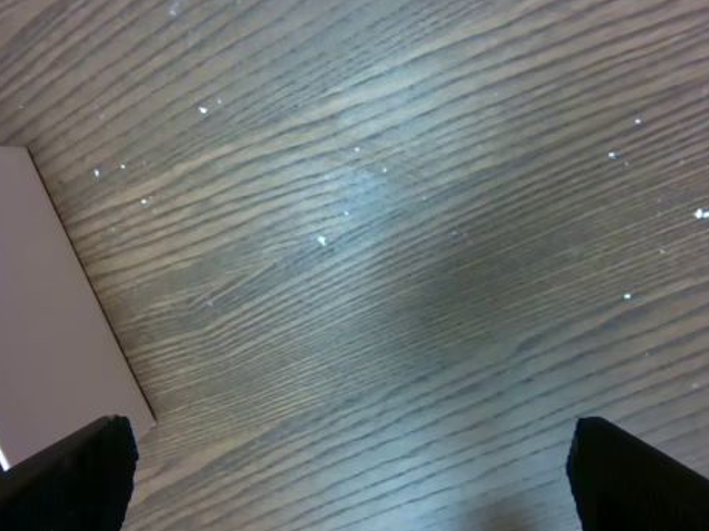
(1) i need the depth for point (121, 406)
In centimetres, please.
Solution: 28.8 cm
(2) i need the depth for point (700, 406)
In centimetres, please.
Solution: 27.1 cm
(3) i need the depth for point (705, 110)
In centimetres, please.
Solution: 24.7 cm
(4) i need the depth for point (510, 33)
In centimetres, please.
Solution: 25.2 cm
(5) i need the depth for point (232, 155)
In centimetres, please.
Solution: 28.0 cm
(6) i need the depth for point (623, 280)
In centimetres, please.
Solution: 26.5 cm
